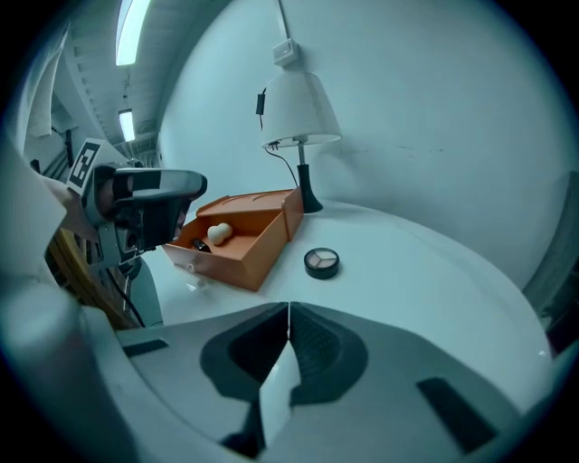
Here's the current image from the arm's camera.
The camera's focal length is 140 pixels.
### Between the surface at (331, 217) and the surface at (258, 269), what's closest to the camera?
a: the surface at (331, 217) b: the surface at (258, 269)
b

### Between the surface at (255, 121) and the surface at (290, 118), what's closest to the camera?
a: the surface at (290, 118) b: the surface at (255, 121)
a

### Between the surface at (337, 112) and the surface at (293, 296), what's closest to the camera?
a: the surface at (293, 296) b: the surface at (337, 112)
a

